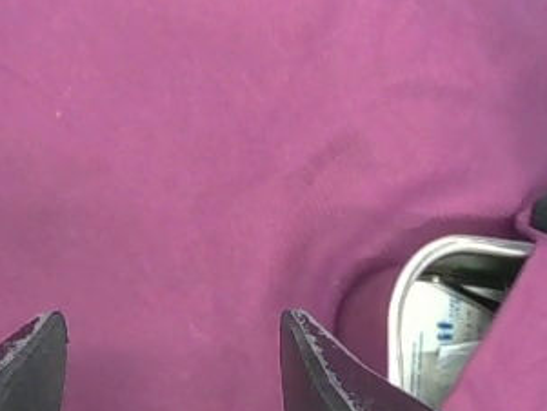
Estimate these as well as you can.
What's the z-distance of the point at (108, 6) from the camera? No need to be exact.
I'd say 23 cm.

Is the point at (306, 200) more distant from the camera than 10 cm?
Yes

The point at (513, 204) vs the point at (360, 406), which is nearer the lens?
The point at (360, 406) is nearer the lens.

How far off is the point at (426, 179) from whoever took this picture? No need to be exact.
Roughly 28 cm.

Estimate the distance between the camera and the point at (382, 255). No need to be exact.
Around 26 cm.

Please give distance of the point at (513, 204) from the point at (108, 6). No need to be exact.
Close to 18 cm.

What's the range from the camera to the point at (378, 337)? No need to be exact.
Maybe 24 cm.

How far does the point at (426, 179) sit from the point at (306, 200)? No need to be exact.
The distance is about 5 cm.

